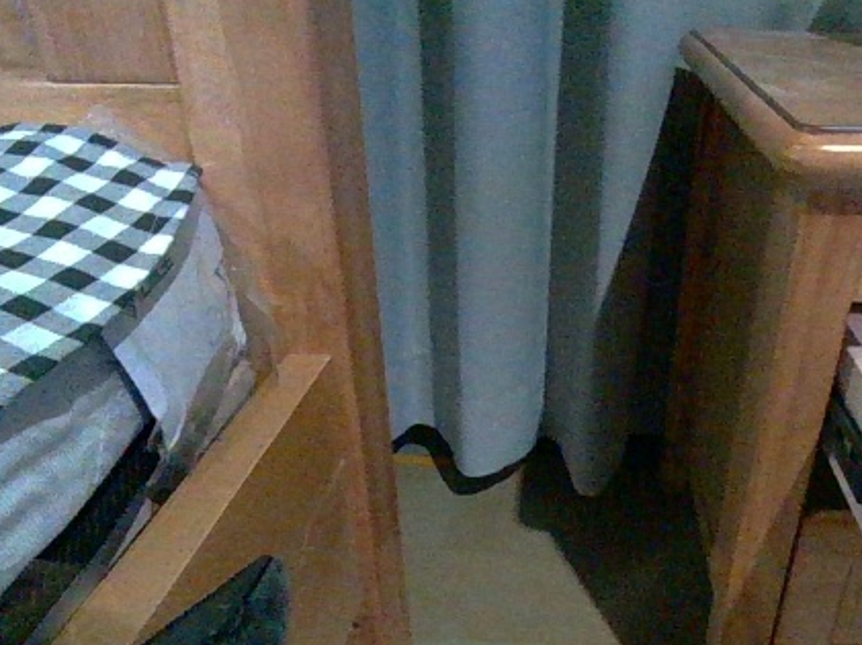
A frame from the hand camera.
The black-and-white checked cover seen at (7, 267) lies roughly 248 mm from the fingertips.
